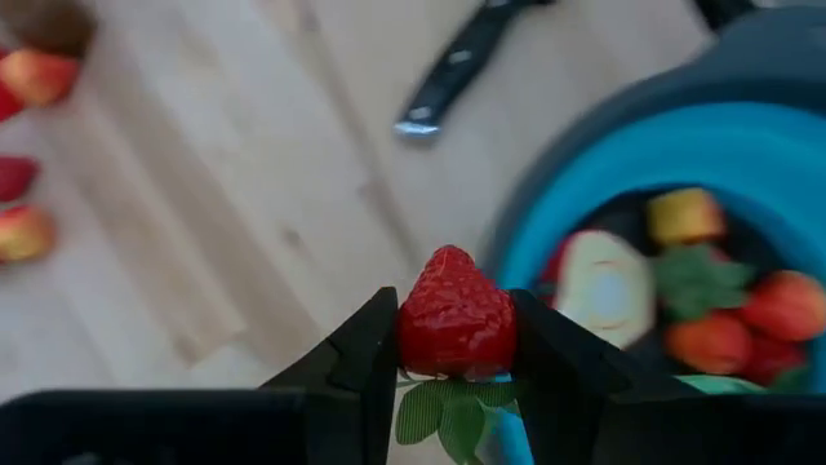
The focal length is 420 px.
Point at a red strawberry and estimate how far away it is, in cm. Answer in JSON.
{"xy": [457, 320], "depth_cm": 8.9}
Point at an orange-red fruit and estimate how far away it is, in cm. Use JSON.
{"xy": [710, 341], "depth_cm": 19.2}
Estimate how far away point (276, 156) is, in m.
0.280
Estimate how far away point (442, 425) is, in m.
0.093
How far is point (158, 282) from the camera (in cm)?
27.3
